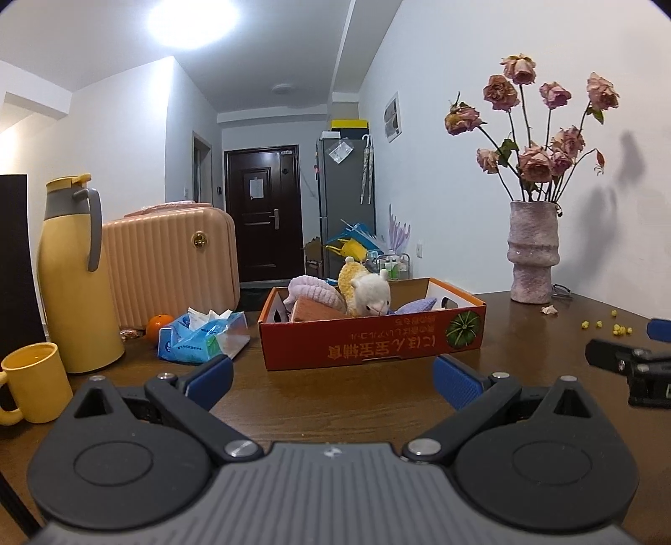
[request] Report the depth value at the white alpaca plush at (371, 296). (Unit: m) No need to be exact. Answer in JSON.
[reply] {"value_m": 0.41}
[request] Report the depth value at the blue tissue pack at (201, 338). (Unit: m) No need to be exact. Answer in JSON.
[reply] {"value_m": 0.44}
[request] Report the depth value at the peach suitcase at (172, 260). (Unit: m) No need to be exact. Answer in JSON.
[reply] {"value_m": 0.53}
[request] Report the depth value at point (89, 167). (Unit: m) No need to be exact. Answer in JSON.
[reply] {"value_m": 2.25}
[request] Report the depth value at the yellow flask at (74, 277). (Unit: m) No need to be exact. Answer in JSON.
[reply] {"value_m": 0.35}
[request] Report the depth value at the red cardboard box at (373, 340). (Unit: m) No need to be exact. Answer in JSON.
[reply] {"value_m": 0.42}
